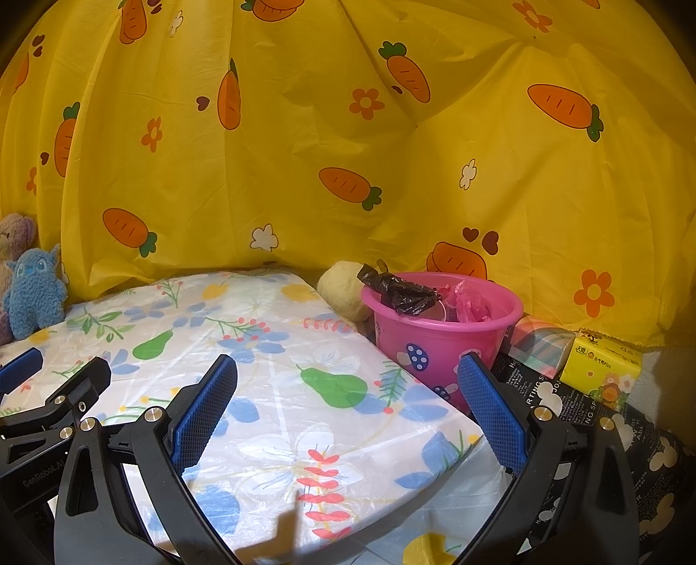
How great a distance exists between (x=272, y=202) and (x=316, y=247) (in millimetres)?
159

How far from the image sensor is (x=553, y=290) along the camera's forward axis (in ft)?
1.29

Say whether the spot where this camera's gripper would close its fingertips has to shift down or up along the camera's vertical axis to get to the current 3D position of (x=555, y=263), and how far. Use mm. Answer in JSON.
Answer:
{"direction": "up", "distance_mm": 75}

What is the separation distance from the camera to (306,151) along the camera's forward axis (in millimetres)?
591

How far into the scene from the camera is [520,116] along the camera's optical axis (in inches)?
13.98

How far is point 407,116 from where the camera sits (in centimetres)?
57.7

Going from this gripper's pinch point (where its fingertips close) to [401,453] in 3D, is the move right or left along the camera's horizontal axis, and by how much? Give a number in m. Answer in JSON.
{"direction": "right", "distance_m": 0.049}

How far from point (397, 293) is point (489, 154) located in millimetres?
377

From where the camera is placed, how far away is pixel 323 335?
1.321 feet

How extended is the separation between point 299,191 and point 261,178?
11.6cm

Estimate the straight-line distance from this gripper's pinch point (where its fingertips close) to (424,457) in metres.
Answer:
0.15

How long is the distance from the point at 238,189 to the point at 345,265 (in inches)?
11.20

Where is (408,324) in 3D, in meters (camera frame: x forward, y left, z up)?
(0.300, -0.071, -0.046)

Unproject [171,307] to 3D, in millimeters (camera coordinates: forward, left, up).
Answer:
(461, 355, -46)

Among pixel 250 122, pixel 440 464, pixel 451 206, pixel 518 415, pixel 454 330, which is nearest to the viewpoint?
pixel 518 415

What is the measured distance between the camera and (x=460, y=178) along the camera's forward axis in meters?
0.53

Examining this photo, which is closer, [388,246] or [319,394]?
[319,394]

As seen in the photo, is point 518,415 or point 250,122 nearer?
point 518,415

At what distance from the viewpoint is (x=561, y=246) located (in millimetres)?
364

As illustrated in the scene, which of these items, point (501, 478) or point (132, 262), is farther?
point (132, 262)

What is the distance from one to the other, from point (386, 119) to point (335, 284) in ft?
1.41

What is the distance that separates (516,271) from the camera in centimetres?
46.6

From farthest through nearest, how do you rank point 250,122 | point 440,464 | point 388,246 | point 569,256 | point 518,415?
point 388,246, point 250,122, point 569,256, point 440,464, point 518,415

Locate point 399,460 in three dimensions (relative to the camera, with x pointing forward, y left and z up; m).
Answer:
(0.198, -0.047, -0.156)

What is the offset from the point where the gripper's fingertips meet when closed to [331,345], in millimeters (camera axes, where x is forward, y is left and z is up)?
(247, 22, -50)

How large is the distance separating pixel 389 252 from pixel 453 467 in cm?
59.9

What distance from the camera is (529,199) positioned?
40.3 centimetres
